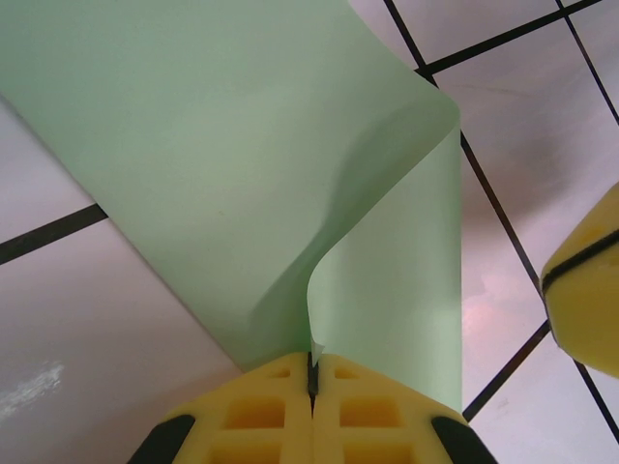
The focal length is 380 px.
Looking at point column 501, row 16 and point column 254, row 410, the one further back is point column 501, row 16.
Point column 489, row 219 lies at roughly 13 centimeters from the camera.
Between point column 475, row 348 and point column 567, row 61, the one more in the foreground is point column 475, row 348.
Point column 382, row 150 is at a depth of 12 centimeters.
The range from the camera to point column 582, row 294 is 7 centimeters.
